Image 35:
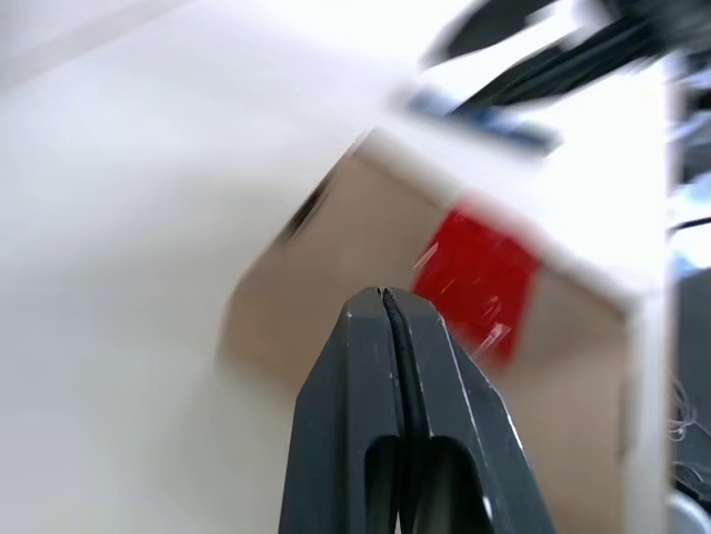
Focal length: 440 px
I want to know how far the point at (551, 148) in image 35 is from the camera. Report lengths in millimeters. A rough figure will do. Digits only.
311

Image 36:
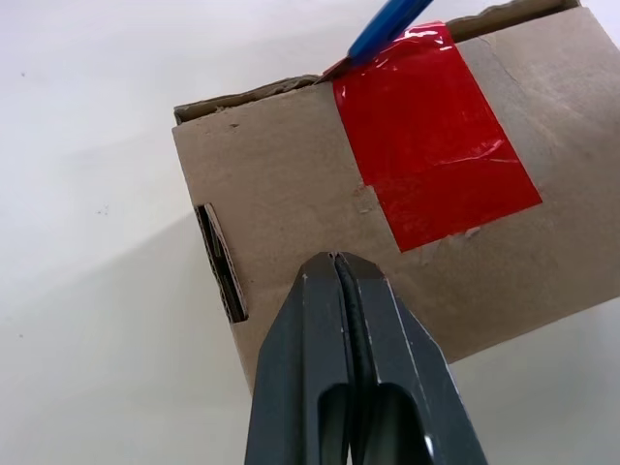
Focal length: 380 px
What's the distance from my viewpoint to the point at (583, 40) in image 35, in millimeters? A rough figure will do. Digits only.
183

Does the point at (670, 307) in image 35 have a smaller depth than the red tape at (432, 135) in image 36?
no

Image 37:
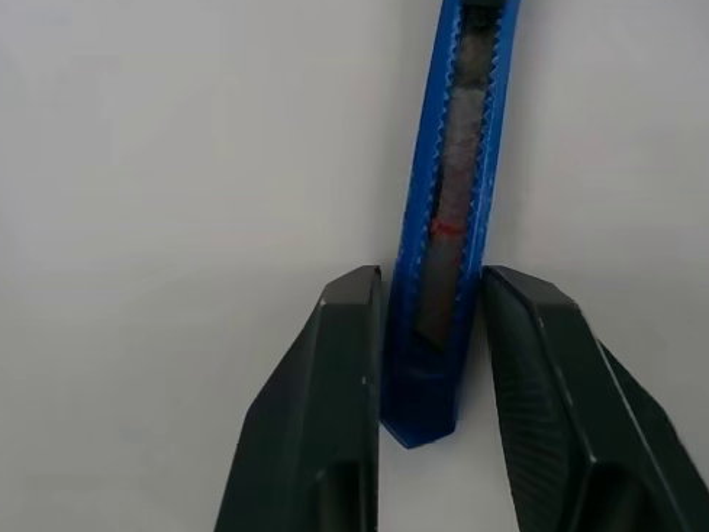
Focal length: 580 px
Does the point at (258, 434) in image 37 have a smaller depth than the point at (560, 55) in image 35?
yes

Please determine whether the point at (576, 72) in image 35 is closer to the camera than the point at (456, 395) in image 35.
no

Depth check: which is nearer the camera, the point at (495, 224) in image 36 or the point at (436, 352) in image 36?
point at (436, 352) in image 36

